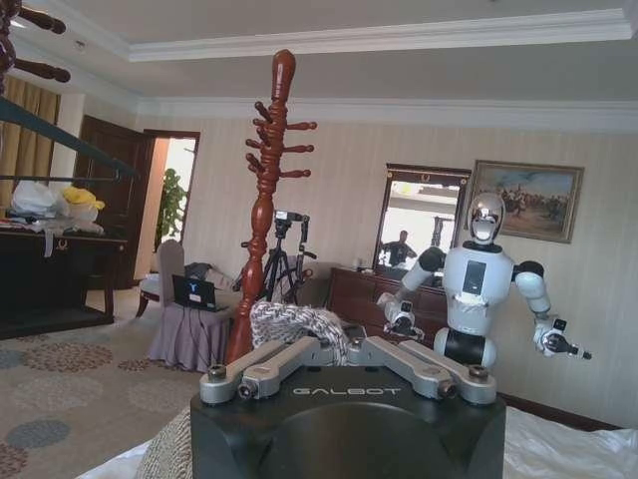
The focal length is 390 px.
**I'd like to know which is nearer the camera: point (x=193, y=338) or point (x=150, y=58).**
Point (x=193, y=338)

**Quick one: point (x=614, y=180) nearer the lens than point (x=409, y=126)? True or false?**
True

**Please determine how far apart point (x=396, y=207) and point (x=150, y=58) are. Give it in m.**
~2.70m

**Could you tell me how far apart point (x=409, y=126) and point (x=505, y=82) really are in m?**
~0.92m

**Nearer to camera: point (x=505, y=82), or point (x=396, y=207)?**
Point (x=505, y=82)

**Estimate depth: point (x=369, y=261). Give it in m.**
~3.75m

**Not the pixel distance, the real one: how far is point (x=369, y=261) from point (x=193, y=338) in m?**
~1.75m

